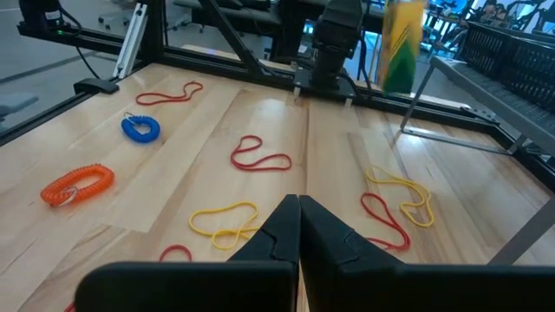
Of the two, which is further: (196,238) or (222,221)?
(222,221)

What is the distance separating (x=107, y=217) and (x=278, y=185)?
0.17 meters

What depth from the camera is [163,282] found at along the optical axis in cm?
3.4

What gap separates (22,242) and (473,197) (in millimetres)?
495

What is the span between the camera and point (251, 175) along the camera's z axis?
1.096 ft

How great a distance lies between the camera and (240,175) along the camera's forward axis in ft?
1.08

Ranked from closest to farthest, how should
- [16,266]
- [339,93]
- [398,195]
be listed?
[16,266], [398,195], [339,93]

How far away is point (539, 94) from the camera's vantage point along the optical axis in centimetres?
29.7

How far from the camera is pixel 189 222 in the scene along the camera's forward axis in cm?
26.0

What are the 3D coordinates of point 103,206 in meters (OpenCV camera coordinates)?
(-0.158, 0.044, 0.257)

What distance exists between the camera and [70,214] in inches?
9.61

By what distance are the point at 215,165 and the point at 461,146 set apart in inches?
17.77

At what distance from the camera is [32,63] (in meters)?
2.34

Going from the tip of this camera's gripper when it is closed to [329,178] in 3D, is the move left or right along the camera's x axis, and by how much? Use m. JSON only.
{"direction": "right", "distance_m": 0.057}

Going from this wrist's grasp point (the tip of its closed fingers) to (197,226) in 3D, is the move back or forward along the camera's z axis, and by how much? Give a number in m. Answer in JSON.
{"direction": "forward", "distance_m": 0.148}

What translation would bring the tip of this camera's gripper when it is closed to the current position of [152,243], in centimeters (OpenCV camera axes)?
(-11.4, 5.3, 12.6)

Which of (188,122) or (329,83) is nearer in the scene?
(188,122)

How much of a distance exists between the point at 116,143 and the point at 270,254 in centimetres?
34.0

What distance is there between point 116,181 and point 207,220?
0.349 ft

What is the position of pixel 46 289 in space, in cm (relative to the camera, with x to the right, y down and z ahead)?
(-15.7, 9.0, 19.1)

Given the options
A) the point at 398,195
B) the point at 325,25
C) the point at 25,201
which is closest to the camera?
the point at 25,201

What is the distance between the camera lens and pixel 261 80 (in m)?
0.58

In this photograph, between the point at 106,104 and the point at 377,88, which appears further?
the point at 377,88

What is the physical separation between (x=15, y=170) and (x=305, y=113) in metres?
0.40

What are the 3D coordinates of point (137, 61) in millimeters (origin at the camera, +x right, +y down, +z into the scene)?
(-279, -196, 565)

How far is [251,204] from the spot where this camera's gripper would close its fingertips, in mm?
191

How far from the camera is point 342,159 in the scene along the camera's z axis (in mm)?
399
